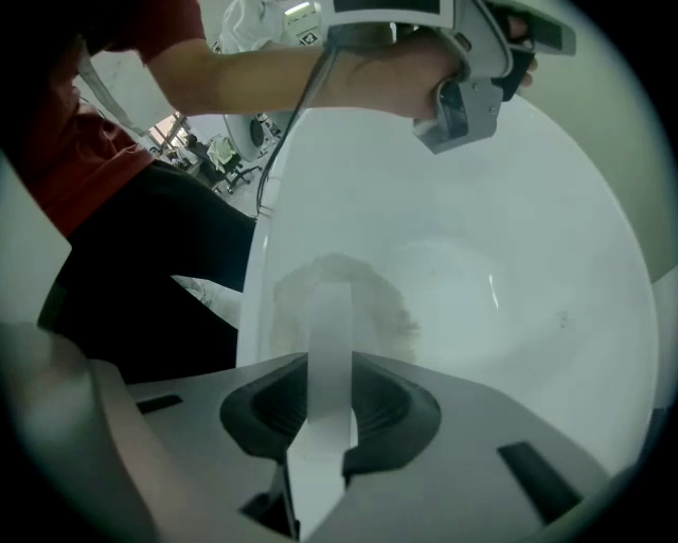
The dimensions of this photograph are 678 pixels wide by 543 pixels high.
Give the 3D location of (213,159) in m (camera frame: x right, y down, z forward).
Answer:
(-1.918, -1.726, 1.767)

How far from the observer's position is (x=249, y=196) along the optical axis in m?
2.112

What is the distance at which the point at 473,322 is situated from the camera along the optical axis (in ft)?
1.493

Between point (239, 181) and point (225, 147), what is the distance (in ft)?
2.435

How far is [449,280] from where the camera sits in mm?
532

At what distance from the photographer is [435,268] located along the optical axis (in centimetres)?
56.2

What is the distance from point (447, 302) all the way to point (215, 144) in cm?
318.2

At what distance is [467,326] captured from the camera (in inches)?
18.01

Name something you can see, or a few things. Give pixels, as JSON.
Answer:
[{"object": "cloth", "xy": [339, 298]}, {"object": "tub wall", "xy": [509, 266]}]

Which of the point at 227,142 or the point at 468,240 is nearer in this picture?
the point at 468,240

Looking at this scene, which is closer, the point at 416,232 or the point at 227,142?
the point at 416,232

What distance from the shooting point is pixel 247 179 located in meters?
2.357

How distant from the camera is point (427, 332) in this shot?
0.491 meters

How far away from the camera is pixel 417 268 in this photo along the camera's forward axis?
22.98 inches

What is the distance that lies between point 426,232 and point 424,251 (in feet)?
0.268

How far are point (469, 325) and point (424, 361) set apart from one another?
0.676ft

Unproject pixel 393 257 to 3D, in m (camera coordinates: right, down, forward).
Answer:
(0.218, -0.063, 0.625)
